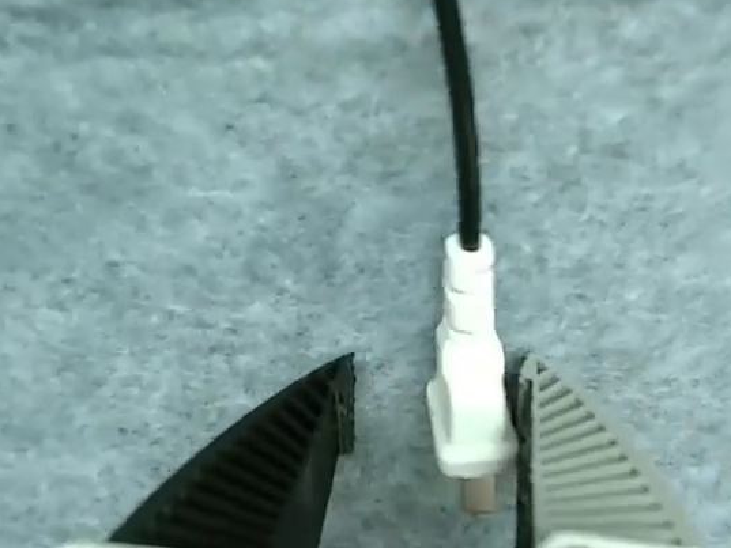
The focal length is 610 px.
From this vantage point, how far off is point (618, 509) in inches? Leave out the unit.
3.2
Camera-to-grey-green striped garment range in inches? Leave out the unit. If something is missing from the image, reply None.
None
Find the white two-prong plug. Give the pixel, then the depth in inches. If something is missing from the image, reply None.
(470, 396), 4.4 in
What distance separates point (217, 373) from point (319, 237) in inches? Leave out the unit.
1.4
